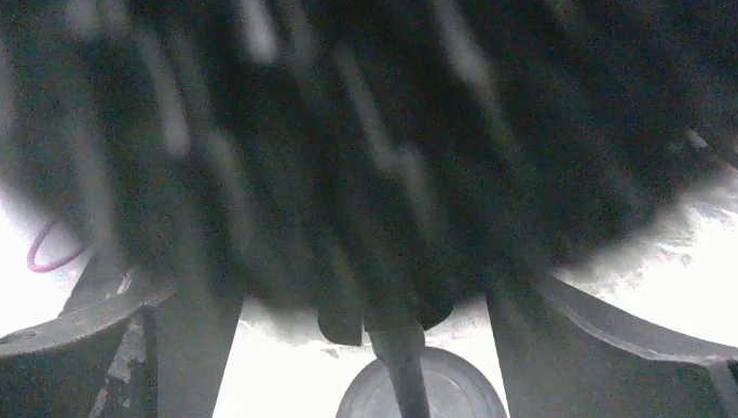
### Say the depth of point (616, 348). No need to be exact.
7 cm

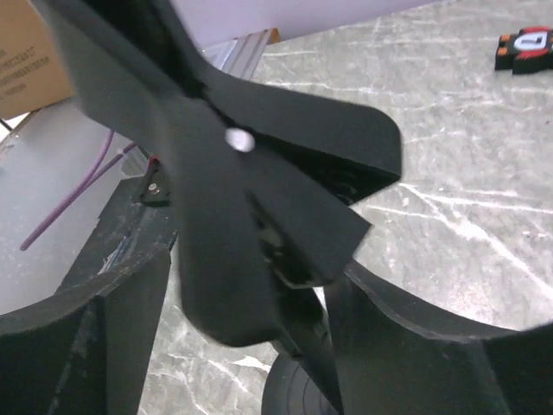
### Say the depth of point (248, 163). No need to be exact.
8 cm

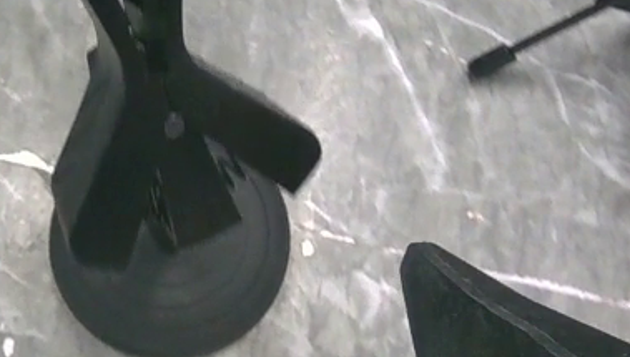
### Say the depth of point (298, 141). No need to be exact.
14 cm

